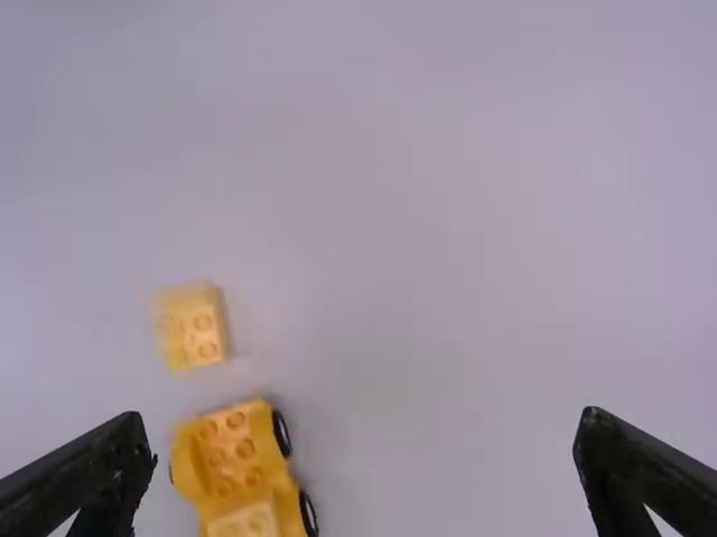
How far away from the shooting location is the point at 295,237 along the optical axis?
0.27 metres

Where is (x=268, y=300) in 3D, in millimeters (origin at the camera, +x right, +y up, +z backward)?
(-55, -16, -265)

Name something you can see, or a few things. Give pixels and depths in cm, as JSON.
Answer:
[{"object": "studded block", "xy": [193, 327], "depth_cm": 24.2}]

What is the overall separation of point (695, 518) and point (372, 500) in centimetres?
22.1

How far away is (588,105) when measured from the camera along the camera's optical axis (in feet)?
0.96

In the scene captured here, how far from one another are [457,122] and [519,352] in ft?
0.50

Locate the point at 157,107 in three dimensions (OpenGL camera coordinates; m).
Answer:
(-0.127, 0.104, -0.274)

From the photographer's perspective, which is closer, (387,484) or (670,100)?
(387,484)

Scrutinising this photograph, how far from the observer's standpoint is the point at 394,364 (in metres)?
0.27

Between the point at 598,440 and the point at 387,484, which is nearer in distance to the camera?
the point at 598,440

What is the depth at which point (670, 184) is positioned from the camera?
0.29 m

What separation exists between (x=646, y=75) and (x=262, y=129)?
263 millimetres

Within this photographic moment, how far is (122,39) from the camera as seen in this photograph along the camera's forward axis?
27.7 cm

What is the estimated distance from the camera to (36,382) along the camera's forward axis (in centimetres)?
25.2

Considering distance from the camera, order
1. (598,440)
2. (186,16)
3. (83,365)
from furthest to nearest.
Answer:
(186,16) > (83,365) > (598,440)

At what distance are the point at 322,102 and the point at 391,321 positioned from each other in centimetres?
14.6

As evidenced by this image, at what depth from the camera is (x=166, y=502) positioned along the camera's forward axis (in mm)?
249

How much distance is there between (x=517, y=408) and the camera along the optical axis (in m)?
0.27
